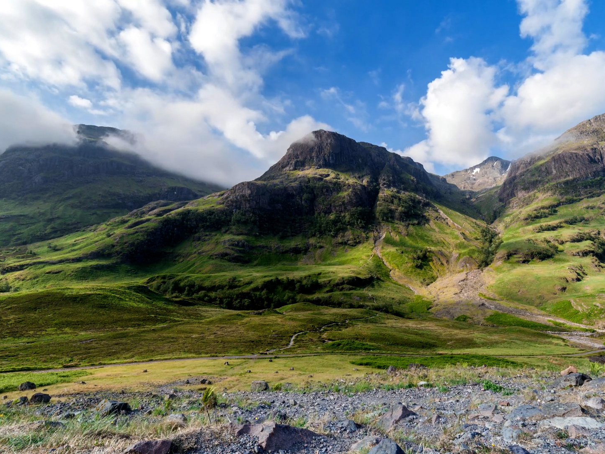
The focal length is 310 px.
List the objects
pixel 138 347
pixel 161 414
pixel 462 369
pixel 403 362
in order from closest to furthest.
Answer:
pixel 161 414 → pixel 462 369 → pixel 403 362 → pixel 138 347

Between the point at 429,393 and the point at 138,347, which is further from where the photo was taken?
the point at 138,347

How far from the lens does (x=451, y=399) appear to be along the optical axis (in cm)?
2182

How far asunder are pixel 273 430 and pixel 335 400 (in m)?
16.7

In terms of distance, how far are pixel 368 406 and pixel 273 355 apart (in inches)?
1821

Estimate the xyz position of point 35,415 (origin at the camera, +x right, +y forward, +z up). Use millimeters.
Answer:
(-17143, 21220, -12409)

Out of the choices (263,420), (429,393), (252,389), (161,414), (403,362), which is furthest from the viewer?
(403,362)

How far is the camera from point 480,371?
37.7 m

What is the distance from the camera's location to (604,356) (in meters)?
68.5

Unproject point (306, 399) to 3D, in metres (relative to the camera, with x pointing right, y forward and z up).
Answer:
(0.52, 26.05, -14.77)

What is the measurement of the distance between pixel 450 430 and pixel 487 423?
8.69ft

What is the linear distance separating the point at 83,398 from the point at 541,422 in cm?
3513

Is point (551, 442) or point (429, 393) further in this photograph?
point (429, 393)

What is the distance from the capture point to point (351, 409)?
2039 cm

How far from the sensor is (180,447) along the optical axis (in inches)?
364

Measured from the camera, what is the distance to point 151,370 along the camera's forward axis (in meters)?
49.3

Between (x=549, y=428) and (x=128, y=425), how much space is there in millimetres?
17754

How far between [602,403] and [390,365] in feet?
112

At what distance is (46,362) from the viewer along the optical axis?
187 feet

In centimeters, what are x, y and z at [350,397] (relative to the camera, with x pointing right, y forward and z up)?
(420, 2592, -1465)

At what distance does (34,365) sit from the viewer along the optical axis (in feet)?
179

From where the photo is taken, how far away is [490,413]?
1556cm

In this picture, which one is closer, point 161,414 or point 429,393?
point 161,414
